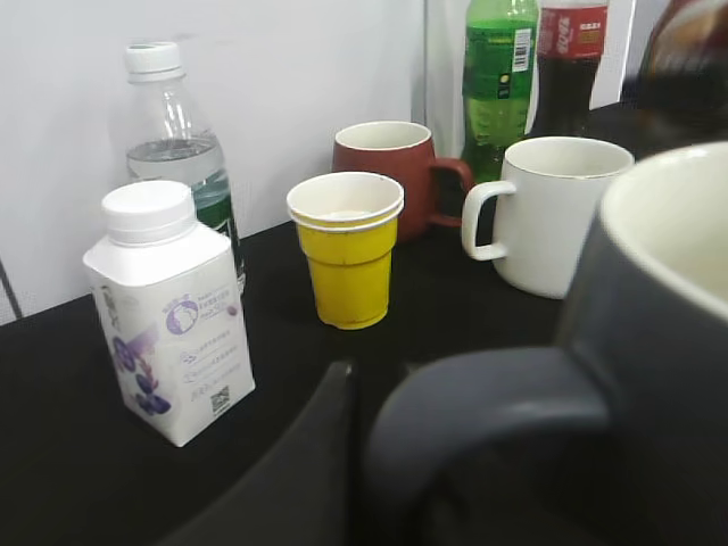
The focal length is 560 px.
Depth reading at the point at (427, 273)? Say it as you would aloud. Forty-one centimetres.
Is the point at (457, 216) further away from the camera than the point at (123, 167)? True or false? True.
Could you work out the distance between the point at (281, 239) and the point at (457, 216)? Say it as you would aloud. Fifteen centimetres.
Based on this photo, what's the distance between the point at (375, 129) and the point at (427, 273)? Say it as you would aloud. Fourteen centimetres.
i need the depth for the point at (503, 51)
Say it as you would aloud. Forty-seven centimetres.
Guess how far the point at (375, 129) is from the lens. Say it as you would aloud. Forty-eight centimetres.
